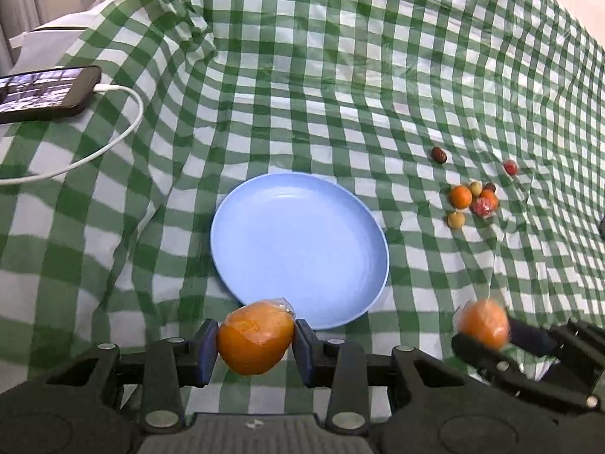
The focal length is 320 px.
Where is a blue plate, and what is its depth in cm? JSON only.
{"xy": [293, 237], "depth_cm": 36.7}
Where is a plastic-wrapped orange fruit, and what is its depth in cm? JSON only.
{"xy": [256, 335], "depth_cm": 12.2}
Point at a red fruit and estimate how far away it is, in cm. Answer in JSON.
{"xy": [511, 167], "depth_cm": 49.6}
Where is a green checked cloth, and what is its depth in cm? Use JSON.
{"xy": [338, 73], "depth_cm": 53.7}
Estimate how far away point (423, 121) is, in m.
0.54
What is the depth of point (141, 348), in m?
0.25
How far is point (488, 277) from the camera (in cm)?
34.6
